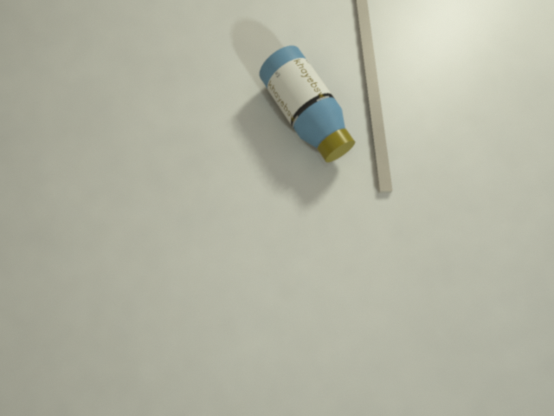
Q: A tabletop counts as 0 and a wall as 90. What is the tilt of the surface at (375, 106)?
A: approx. 0°
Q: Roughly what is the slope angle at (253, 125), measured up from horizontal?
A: approx. 0°
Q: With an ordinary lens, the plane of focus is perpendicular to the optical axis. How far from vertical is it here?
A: approx. 73°
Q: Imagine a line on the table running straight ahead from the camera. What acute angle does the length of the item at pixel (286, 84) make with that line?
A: approx. 32°
